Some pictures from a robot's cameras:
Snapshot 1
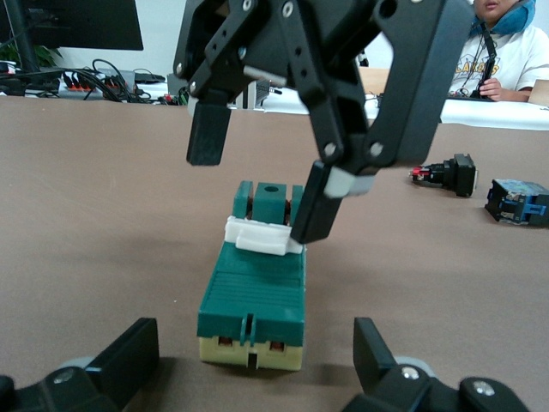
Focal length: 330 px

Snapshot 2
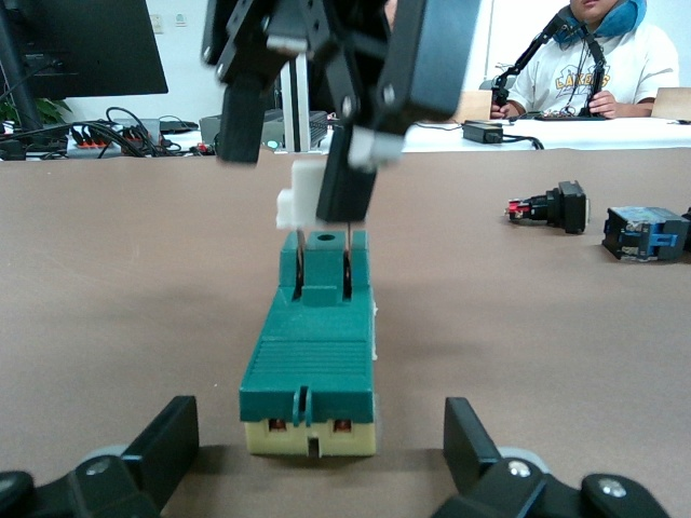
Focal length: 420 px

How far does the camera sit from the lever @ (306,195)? Its depth is about 18.8 centimetres.
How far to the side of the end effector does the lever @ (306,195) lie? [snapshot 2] 0.9 centimetres left, more or less.
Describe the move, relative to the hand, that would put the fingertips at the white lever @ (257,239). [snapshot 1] 0.1 centimetres right, 4.9 centimetres up and 0.3 centimetres back, relative to the hand.
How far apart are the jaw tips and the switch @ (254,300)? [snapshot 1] Around 3.4 centimetres, I'd say.
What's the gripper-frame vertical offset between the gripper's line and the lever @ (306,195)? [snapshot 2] Moving 9.0 centimetres up aligns it.
